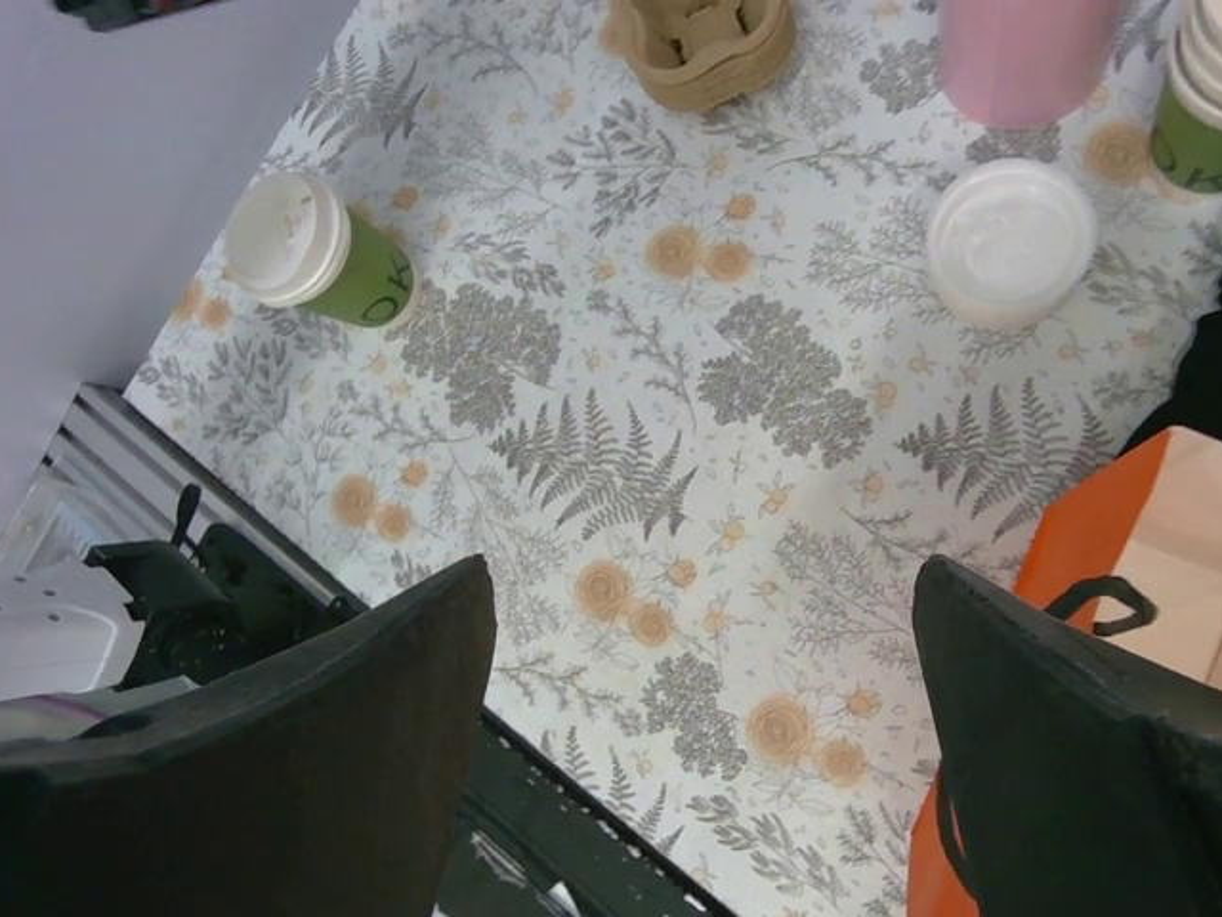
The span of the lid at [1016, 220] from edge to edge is 9.6 centimeters.
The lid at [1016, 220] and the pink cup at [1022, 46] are 9.2 centimeters apart.
